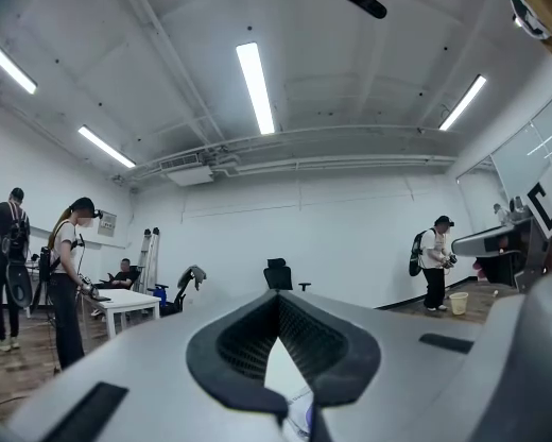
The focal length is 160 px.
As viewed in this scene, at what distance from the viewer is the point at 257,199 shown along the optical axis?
321.0cm

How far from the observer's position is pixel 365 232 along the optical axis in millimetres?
2812

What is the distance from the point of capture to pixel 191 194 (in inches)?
134.40

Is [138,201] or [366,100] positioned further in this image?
[138,201]

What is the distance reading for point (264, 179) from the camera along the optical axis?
331.3 cm

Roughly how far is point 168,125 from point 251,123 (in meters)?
1.527

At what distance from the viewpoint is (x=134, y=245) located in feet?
10.623

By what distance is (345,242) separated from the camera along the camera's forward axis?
280.8 centimetres

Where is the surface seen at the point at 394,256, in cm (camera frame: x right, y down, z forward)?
(225.9, 69.7, 263.2)

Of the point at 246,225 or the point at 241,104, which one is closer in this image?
the point at 241,104

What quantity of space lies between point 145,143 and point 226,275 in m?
3.115

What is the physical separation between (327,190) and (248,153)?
1.831 metres

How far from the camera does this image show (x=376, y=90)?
202.2 cm

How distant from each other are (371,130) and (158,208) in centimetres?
510.5

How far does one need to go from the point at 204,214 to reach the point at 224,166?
3.757 feet

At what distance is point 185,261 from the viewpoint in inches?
119.02

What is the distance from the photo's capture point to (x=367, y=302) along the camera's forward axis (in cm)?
249.7

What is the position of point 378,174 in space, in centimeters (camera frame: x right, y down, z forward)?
(224.3, -99.9, 307.4)

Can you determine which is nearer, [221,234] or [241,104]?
[241,104]

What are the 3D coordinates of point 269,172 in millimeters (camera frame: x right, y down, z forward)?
(-149, -1041, 3344)

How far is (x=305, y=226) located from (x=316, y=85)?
7.993 ft
